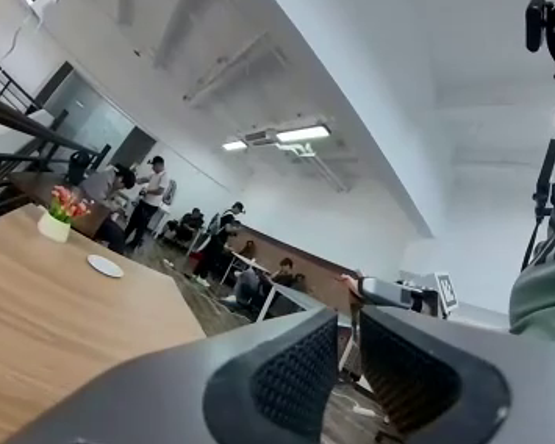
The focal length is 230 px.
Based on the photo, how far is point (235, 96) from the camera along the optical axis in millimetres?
4644

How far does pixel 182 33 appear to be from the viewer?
12.258ft

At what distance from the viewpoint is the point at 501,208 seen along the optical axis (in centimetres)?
209.4

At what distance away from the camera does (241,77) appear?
391.6 cm

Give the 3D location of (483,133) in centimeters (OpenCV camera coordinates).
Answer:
(237.4, -100.3, 193.6)

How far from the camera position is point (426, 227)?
238.3 centimetres

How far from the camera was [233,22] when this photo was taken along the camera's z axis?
2.848 m

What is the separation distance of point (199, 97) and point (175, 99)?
112.8 centimetres

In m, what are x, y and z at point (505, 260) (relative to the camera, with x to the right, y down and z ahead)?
(2.524, 0.550, 1.894)

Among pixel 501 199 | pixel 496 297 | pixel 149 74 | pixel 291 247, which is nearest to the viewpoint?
pixel 496 297

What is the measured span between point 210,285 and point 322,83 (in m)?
4.403

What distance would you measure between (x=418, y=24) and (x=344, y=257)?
3.391 metres

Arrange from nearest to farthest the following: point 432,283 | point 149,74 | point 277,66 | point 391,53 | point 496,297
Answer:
point 432,283
point 391,53
point 496,297
point 277,66
point 149,74

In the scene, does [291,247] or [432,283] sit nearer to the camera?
[432,283]

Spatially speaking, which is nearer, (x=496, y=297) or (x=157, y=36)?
(x=496, y=297)

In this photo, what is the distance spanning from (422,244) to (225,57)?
4442 mm

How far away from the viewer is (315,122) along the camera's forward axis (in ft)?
12.387

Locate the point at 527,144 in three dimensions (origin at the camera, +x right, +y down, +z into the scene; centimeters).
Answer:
(277.9, -81.3, 160.5)

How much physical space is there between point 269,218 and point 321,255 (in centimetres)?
200.4

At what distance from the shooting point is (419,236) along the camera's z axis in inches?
106.08

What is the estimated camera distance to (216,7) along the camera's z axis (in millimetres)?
2736

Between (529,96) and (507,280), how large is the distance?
6.631ft

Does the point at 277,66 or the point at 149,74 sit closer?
the point at 277,66
